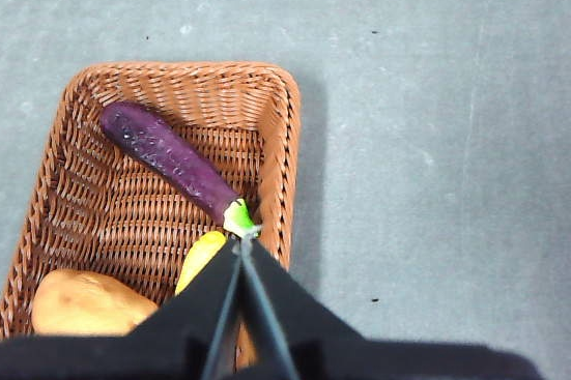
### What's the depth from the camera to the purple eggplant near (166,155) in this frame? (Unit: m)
About 0.365 metres from the camera.

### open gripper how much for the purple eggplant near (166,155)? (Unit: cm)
3.1 centimetres or so.

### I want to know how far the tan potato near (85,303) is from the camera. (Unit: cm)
30.4 centimetres.

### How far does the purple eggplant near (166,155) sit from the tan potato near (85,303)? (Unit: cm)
Around 12.1 centimetres, point to point.

